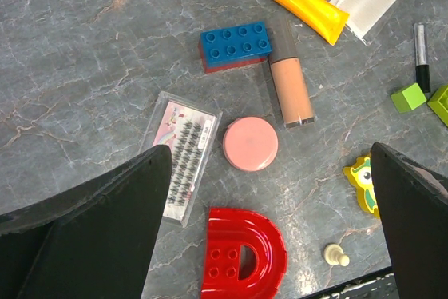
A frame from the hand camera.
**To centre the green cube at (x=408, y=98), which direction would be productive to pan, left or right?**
right

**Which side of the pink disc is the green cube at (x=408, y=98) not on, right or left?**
left

